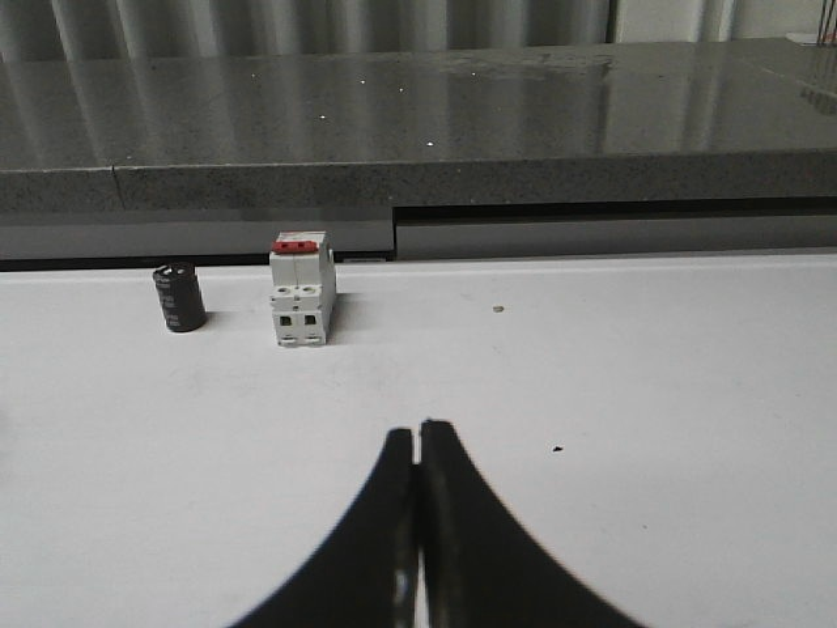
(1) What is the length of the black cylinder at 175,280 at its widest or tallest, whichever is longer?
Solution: Estimated 52 millimetres.
